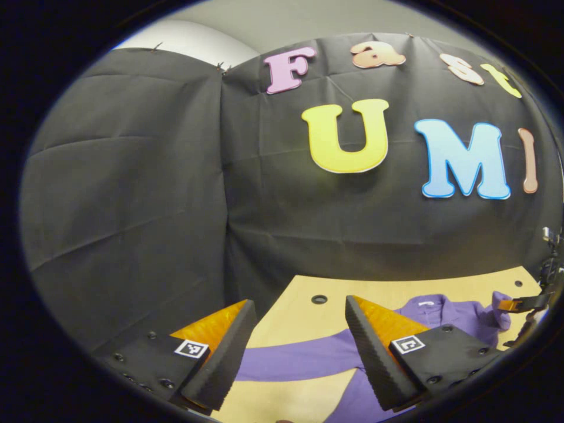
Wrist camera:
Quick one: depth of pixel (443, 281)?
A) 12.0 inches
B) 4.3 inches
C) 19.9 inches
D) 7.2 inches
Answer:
C)
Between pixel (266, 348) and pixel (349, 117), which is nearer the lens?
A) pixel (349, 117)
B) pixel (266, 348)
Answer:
B)
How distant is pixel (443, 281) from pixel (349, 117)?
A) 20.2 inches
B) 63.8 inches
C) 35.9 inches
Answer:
C)
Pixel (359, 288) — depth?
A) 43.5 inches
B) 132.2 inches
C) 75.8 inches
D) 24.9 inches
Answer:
D)
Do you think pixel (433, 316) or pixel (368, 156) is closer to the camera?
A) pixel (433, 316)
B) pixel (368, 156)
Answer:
A)
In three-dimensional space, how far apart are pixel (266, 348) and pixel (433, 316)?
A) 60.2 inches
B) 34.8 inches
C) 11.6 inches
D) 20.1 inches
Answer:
D)
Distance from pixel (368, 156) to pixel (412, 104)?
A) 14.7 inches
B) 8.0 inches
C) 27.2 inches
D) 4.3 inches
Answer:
A)
